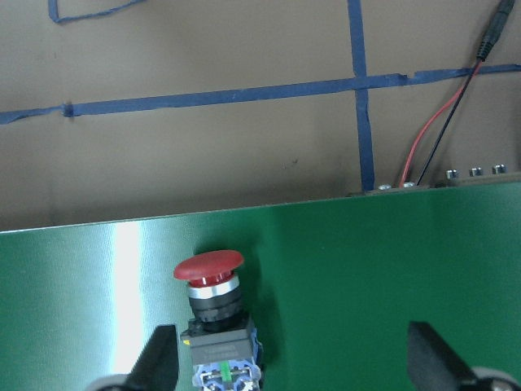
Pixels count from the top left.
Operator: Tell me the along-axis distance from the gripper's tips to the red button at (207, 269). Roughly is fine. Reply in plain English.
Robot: The remaining forward travel before the fingers are even with the red button at (207, 269) is 0.05 metres.
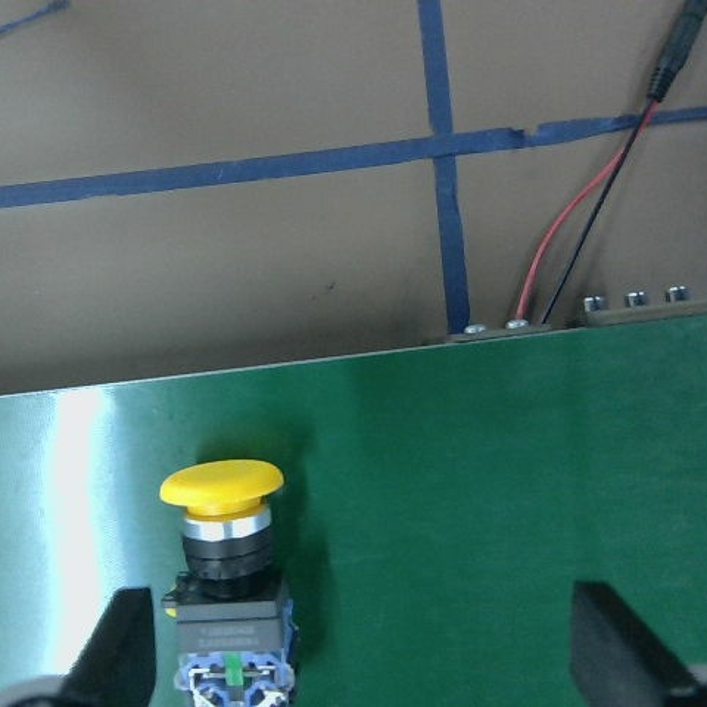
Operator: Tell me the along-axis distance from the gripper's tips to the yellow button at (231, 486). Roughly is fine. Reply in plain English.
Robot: The remaining forward travel before the fingers are even with the yellow button at (231, 486) is 0.06 metres.
